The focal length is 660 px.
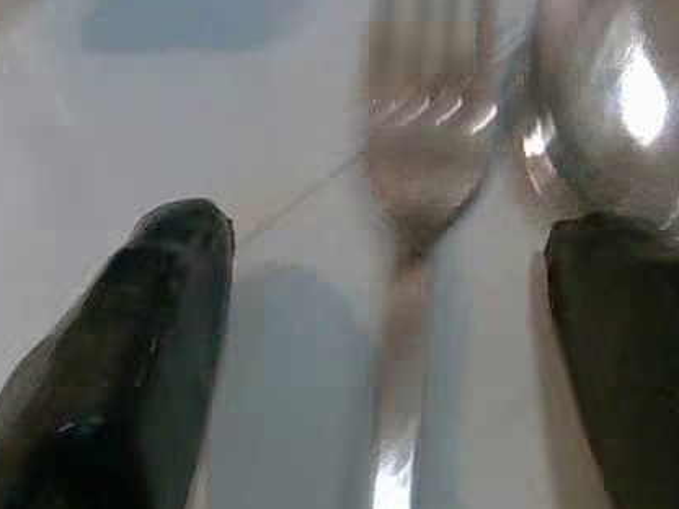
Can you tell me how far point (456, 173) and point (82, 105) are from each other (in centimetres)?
8.4

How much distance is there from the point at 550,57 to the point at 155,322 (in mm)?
83

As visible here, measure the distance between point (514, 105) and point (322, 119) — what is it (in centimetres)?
3.8

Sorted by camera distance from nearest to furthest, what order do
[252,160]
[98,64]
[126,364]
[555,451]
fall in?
[126,364]
[555,451]
[252,160]
[98,64]

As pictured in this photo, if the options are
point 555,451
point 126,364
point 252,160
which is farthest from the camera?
point 252,160

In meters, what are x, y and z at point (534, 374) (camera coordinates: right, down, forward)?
(0.029, 0.018, 0.103)

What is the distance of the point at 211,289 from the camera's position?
3.80 inches

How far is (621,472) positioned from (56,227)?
102mm

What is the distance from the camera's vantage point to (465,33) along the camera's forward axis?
0.467 ft

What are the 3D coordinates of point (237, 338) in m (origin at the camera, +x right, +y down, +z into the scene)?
(-0.017, 0.013, 0.108)

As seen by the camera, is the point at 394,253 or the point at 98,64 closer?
the point at 394,253

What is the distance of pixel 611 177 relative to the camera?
10.5 cm

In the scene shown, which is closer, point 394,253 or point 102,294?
point 102,294

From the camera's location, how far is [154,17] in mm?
162

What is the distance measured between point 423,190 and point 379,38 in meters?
0.04

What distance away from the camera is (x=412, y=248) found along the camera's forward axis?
0.12 metres

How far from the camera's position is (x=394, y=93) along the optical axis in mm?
135

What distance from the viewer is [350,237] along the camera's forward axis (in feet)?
0.39

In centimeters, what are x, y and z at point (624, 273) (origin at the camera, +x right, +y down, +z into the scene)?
(3.6, 0.2, 8.5)

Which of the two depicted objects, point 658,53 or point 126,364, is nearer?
point 126,364

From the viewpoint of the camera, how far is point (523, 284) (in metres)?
0.11

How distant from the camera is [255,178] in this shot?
0.13 metres

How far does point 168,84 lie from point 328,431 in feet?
0.29
